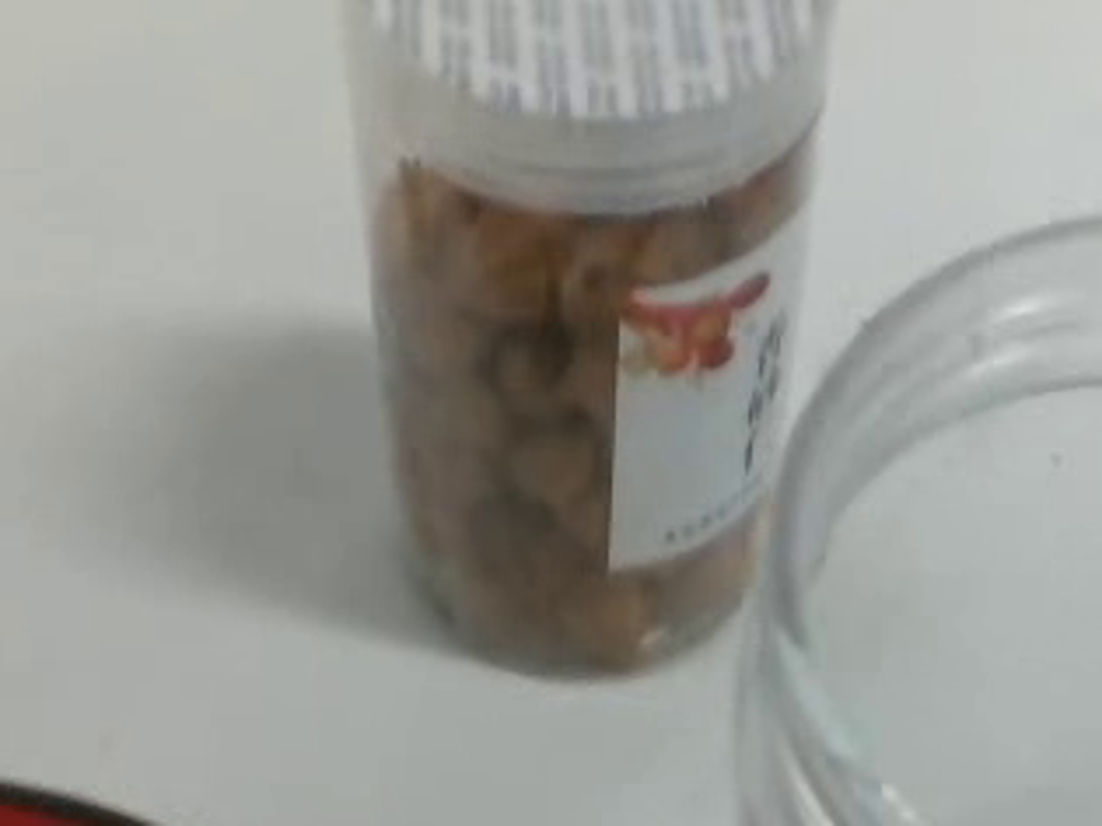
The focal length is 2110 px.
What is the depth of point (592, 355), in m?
0.289
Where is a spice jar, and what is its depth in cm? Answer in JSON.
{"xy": [585, 61], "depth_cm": 25.9}
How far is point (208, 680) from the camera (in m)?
0.348
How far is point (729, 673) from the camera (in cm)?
35.5
